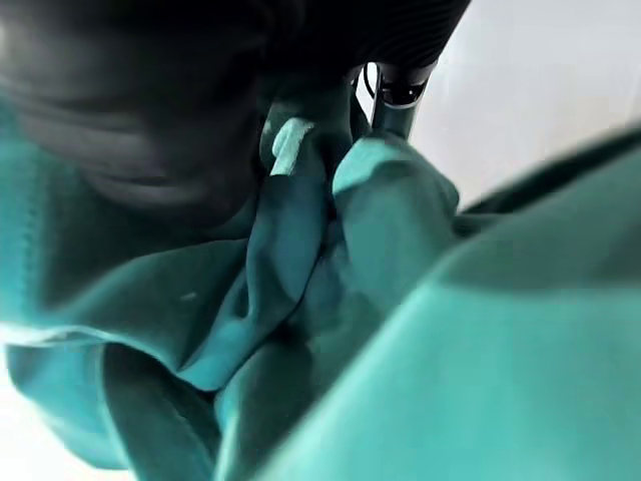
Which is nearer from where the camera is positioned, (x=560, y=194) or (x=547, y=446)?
(x=547, y=446)

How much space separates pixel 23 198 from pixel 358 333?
7.1 centimetres

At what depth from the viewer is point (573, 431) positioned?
0.134 ft

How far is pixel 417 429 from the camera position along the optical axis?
4.8cm

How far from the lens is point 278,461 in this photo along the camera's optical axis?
0.056 metres

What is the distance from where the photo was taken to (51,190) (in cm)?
5.9

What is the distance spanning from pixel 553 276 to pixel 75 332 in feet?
0.293

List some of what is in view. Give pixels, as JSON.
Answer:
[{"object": "teal garment", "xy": [331, 251]}]

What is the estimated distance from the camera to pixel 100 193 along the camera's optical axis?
6.2 cm

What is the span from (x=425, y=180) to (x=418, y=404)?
4.7cm

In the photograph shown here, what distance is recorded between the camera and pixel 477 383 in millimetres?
49

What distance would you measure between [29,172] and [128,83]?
34 mm

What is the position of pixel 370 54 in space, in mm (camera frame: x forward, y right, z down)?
(83, 17, -53)

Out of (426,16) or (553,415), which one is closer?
(553,415)

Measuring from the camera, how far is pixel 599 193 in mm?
63

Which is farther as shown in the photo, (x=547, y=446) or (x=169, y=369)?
(x=169, y=369)

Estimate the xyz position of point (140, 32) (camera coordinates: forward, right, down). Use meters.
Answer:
(0.044, -0.023, -0.031)

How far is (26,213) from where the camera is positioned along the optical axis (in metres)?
0.060
